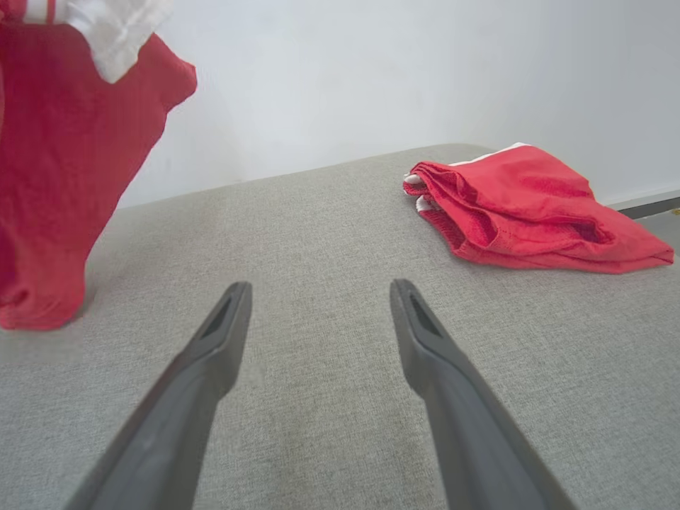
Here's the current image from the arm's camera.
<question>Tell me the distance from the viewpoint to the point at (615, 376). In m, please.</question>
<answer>0.176 m</answer>
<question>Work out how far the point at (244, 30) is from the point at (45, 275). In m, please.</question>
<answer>0.442 m</answer>
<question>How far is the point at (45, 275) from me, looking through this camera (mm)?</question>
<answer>219 mm</answer>
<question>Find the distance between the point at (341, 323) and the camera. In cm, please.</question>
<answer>22.3 cm</answer>
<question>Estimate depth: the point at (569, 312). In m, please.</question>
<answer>0.213 m</answer>
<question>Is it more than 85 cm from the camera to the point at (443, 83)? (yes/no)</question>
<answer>no</answer>
